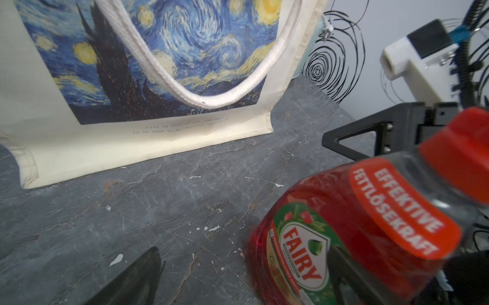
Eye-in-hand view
Quick one: gripper-relative move to the cream shopping bag at pixel (131, 80), all three components? -> left by 10.3 cm; up by 7.3 cm; forward by 10.8 cm
Relative to my fingertips, how far to the side is the red bottle at pixel (393, 207)? -> right by 6.9 cm
I want to know how far the red bottle at pixel (393, 207) is from the camera. -> 7.9 cm
